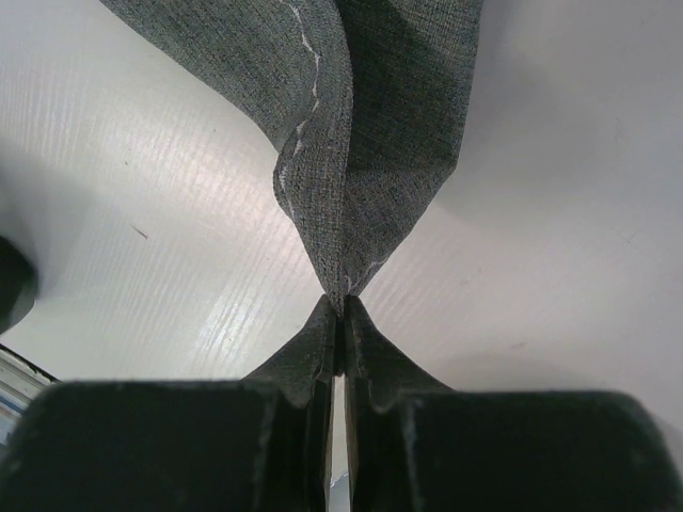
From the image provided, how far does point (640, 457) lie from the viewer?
0.031m

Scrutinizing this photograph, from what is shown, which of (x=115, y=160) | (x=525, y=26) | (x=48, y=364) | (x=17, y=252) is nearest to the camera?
(x=525, y=26)

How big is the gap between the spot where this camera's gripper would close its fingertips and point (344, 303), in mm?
18

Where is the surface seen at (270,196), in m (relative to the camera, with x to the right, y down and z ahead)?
(-0.038, -0.031, 0.216)

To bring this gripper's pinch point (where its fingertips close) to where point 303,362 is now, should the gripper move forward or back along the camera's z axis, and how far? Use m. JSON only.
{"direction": "back", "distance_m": 0.062}

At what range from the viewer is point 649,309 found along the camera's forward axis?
19.3 centimetres

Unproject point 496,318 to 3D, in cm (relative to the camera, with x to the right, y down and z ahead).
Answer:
(7.8, 3.2, 21.4)

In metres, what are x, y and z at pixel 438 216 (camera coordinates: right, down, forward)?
(0.044, -0.019, 0.198)

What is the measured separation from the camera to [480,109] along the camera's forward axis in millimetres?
174

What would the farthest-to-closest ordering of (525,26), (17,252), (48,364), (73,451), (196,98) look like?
(48,364) → (17,252) → (196,98) → (525,26) → (73,451)

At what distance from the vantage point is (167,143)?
21.6cm

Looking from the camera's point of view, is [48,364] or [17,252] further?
[48,364]

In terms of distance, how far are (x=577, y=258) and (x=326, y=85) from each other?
137mm

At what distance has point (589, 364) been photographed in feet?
0.698

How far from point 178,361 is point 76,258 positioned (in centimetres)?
9.4

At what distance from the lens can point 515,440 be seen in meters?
0.032

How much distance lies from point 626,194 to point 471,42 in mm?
92

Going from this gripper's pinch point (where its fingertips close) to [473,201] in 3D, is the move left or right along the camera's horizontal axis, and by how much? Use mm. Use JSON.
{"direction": "right", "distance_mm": 61}

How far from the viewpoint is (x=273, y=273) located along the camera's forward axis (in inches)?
9.29

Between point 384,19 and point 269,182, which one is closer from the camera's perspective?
point 384,19

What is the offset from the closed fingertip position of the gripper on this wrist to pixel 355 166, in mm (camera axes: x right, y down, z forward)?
(7, -55, 29)

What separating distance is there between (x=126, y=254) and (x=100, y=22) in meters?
0.127

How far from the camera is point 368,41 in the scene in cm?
16.8

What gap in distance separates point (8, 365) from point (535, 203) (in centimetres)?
40.7

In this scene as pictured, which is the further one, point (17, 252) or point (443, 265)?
point (17, 252)

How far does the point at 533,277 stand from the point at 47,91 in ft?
0.883

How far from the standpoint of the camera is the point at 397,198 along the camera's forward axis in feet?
0.570
